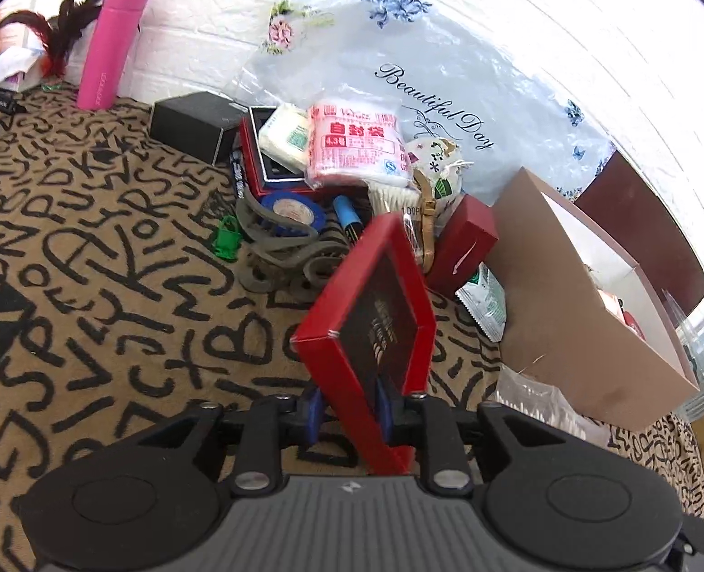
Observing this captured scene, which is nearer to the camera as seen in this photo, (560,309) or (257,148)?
(560,309)

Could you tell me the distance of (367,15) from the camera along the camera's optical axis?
29.2cm

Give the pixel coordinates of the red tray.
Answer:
(371,320)

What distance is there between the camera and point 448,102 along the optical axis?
1.166ft

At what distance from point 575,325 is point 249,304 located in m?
0.237

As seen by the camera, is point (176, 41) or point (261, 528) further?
point (176, 41)

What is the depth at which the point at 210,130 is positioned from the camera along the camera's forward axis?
288mm

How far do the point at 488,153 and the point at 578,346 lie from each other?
0.274 meters

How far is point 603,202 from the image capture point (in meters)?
0.388

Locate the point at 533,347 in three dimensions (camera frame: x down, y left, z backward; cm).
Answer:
(5.0, -15.2, -25.0)

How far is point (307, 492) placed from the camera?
0.054 meters

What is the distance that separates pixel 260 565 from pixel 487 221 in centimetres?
30.1

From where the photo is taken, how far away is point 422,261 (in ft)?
0.982

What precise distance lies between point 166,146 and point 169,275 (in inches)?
7.51

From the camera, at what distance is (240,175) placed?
0.949 feet

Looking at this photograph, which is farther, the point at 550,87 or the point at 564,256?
the point at 550,87

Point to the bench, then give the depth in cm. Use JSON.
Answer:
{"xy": [106, 275], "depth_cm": 17.6}

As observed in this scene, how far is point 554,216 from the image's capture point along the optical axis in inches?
11.01

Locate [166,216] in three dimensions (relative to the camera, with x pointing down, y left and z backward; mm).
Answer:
(-56, 145, -232)
